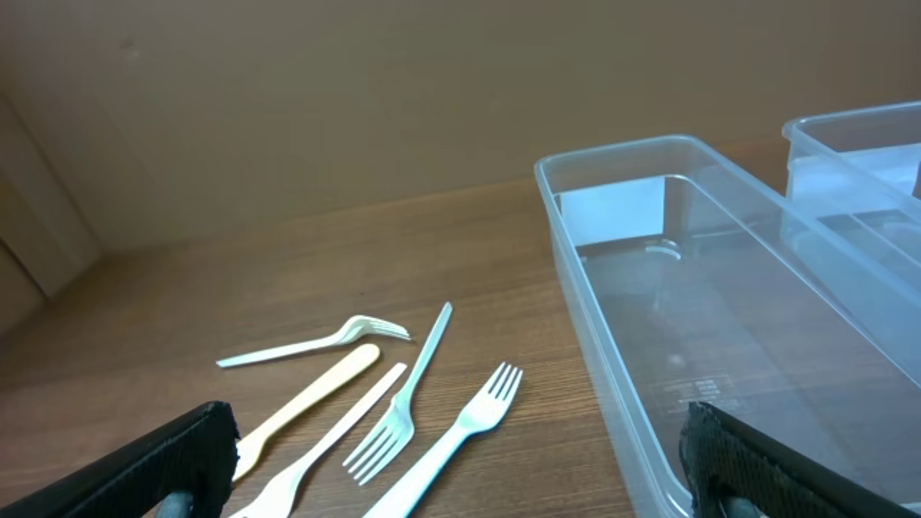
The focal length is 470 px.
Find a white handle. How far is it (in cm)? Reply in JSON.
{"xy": [363, 357], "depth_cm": 36.7}
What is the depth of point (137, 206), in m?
0.621
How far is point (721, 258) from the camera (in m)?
0.377
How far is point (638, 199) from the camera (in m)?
0.406
